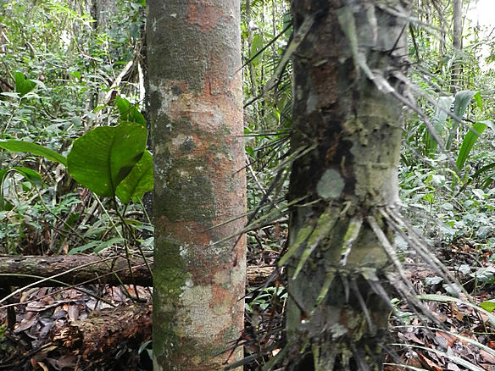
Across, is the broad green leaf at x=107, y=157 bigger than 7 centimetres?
yes
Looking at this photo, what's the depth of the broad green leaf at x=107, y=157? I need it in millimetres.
1201 millimetres.
